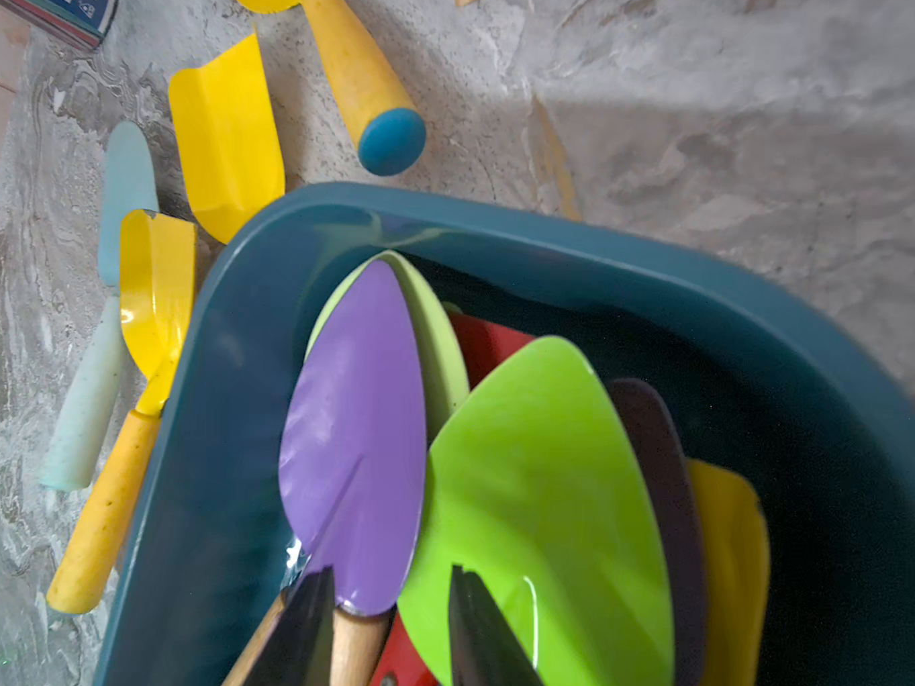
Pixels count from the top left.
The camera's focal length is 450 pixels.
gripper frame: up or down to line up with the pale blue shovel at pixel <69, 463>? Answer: down
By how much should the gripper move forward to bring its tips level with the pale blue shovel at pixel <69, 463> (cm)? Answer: around 12.7 cm
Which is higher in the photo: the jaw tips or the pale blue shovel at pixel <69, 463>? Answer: the pale blue shovel at pixel <69, 463>
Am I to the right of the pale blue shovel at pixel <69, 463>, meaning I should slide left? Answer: yep
